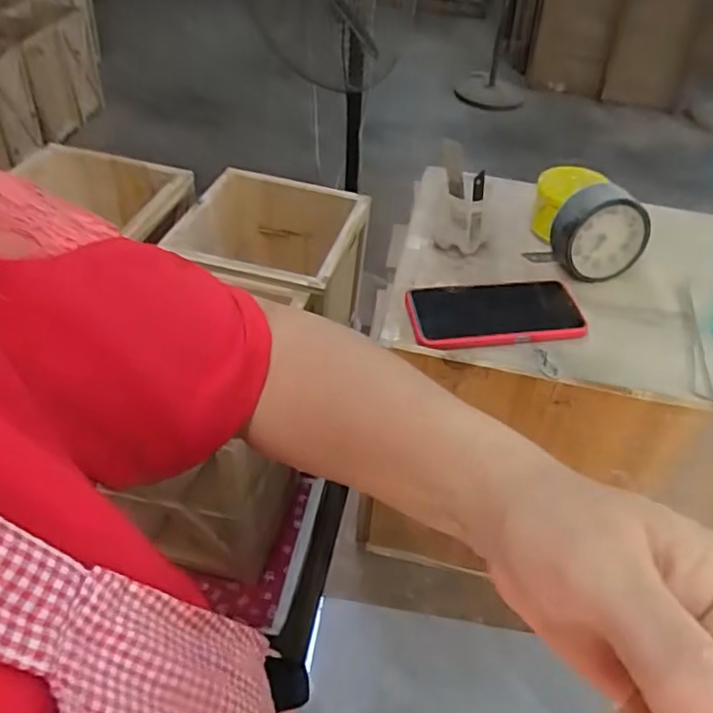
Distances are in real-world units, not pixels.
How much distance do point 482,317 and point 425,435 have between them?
31.2 cm

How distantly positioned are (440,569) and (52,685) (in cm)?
62.4

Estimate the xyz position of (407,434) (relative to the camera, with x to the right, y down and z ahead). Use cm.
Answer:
(2.4, 3.6, 27.1)

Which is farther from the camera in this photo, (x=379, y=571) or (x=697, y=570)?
(x=379, y=571)

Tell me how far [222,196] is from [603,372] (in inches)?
29.22

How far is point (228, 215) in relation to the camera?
107.3 cm

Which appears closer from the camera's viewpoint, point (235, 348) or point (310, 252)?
point (235, 348)

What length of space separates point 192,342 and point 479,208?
1.245ft

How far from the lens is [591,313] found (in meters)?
0.571

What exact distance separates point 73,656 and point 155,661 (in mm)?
31

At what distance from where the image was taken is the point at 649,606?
14.5 centimetres

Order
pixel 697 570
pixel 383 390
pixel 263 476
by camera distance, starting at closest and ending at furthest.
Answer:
pixel 697 570 < pixel 383 390 < pixel 263 476

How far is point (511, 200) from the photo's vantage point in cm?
64.6

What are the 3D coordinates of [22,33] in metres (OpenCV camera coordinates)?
(-1.203, -1.184, 2.316)

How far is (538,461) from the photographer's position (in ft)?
0.727

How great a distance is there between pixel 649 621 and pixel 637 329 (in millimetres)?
466

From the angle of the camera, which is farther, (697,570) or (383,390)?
(383,390)

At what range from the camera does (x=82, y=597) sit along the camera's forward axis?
205 millimetres

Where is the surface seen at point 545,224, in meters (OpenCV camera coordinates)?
(0.212, -0.147, 0.636)

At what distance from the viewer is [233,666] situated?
0.249 m

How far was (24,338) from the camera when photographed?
21.8 centimetres

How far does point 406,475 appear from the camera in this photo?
269 millimetres

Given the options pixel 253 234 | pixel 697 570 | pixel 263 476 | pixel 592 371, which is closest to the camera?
pixel 697 570
